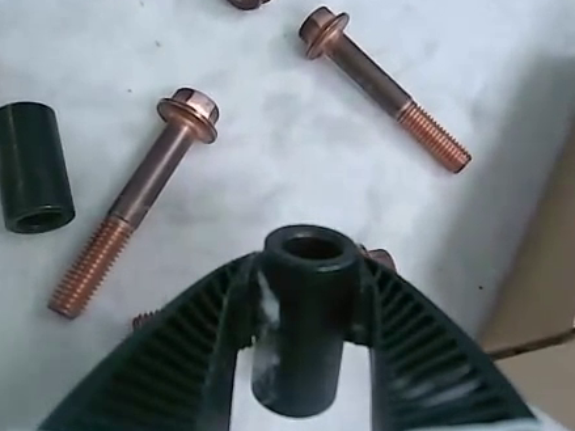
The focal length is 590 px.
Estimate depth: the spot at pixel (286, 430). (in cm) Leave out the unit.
16.2
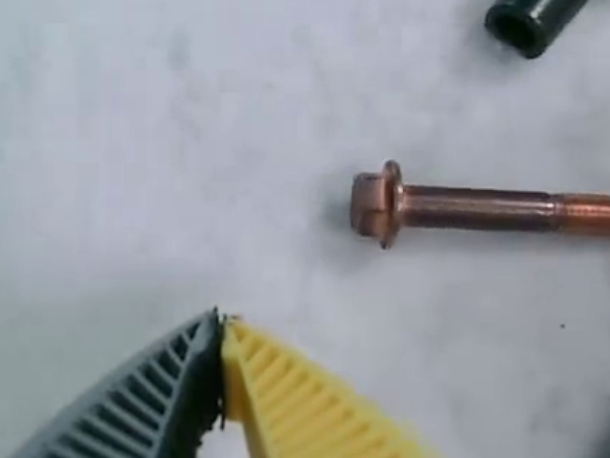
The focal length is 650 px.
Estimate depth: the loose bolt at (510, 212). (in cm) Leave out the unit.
15.3
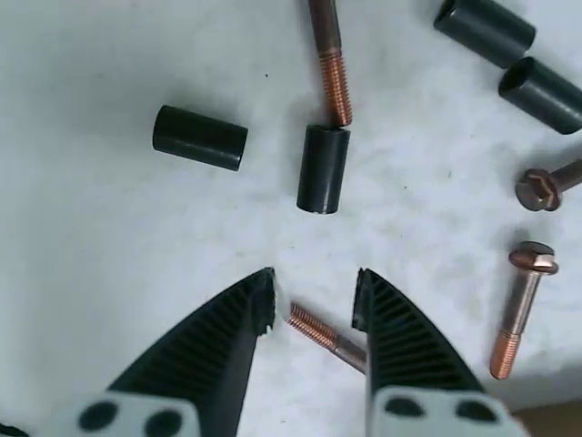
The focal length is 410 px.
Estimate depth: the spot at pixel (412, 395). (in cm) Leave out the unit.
7.7
